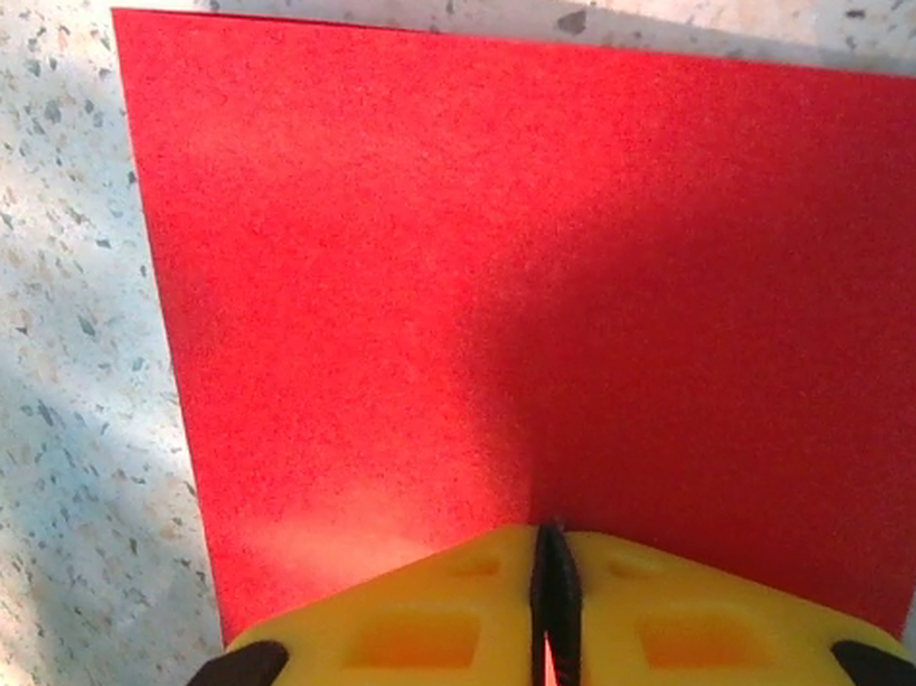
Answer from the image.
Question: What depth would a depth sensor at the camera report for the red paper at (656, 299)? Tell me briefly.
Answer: Roughly 0.074 m.

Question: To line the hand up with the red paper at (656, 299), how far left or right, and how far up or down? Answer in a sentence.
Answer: Correction is 0.009 m right and 0.038 m up.

